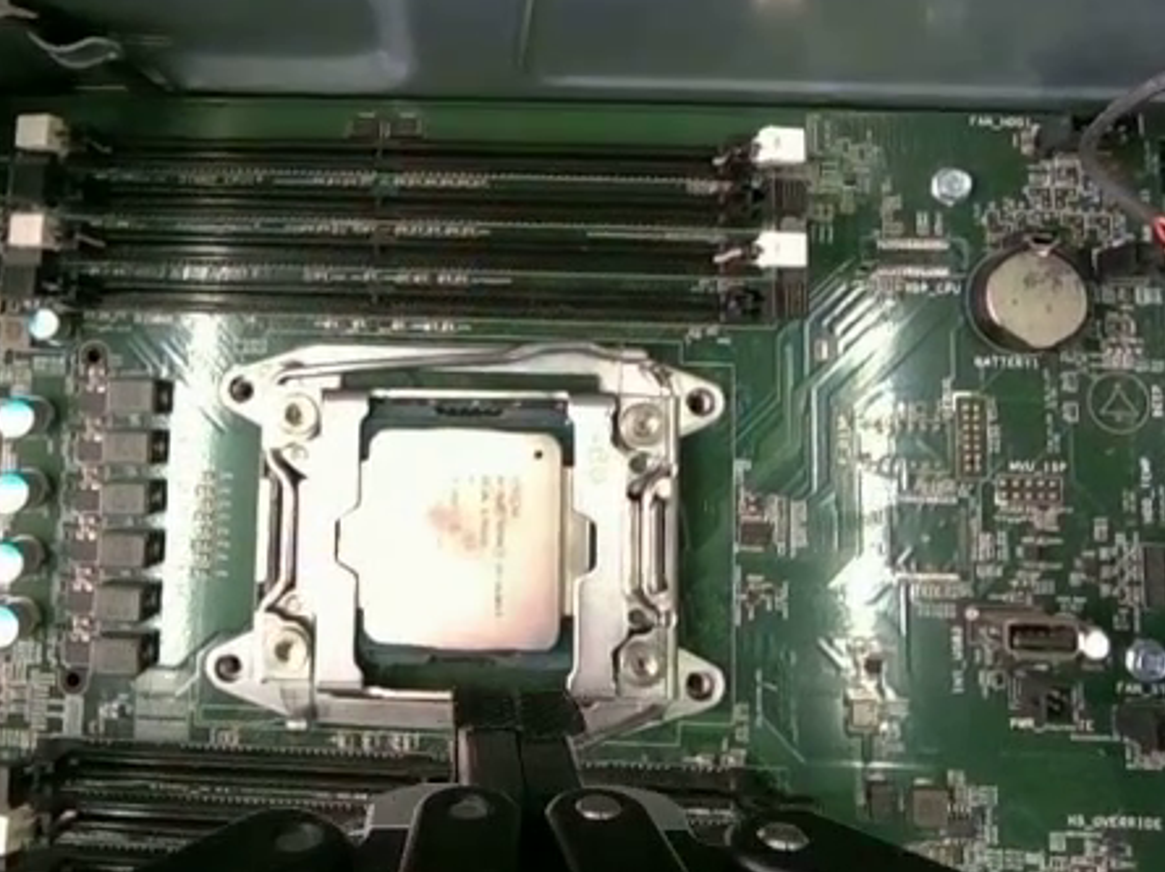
width of the coin battery:
2.4 cm.
camera depth of the cpu cover:
21.1 cm.
the coin battery depth from viewpoint:
20.6 cm.
